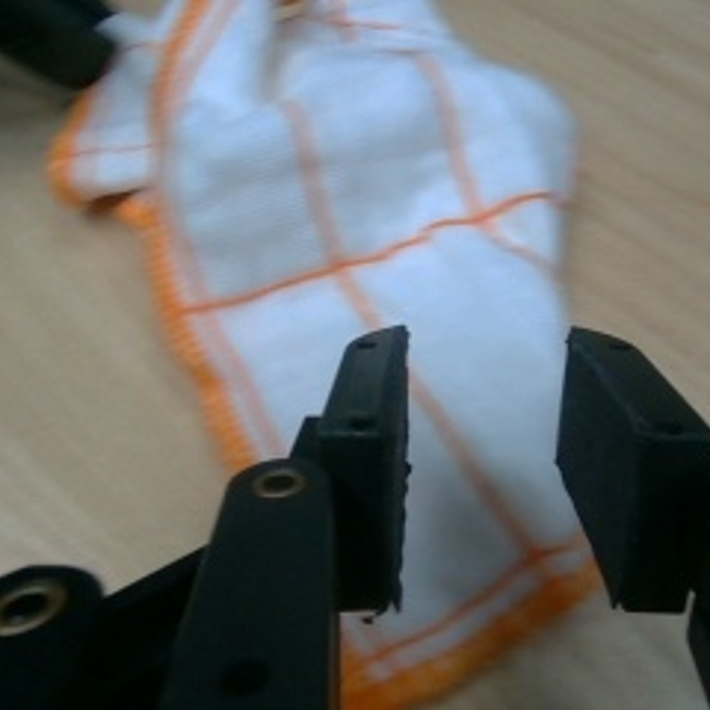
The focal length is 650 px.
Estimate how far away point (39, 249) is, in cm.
17.9
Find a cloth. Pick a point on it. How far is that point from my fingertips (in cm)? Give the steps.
Where the fingertips would meet: pixel (472, 392), depth ≈ 11.2 cm
Cloth: pixel (329, 161), depth ≈ 17.4 cm
Ahead = object depth − fingertip depth = 17.4 − 11.2 = 6.2 cm
Right of the fingertips ≈ -3.4 cm
Down from the fingertips ≈ -5.9 cm
Straight-line distance = √(ahead² + right² + down²) = √(6.2² + (-3.4)² + (-5.9)²) = 9.2 cm
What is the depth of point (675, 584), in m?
0.075
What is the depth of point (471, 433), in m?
0.142
